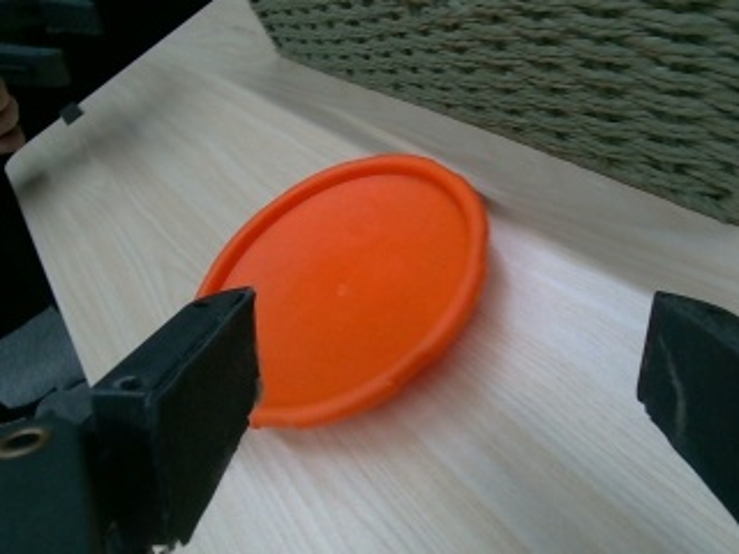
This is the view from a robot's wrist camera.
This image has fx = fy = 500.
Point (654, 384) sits 0.089 meters from the camera.
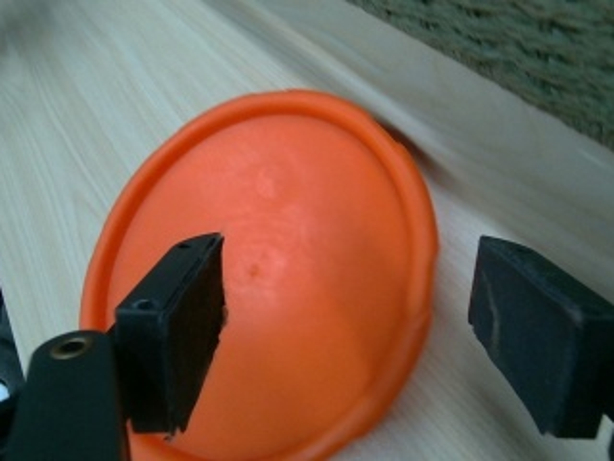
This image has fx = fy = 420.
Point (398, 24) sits 0.180 meters from the camera.
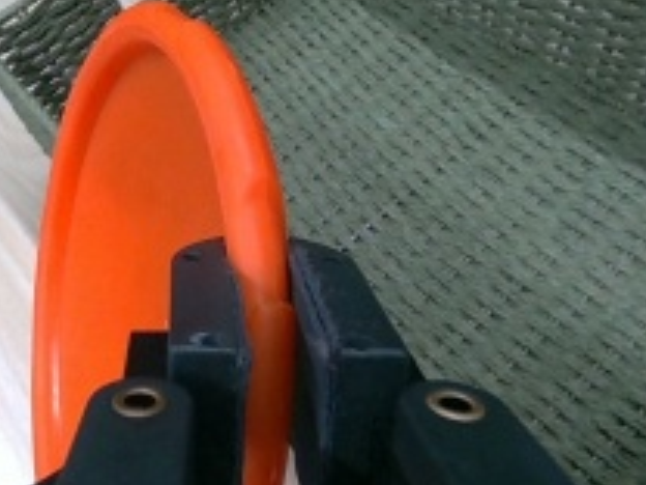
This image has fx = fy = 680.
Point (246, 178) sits 0.096 meters from the camera.
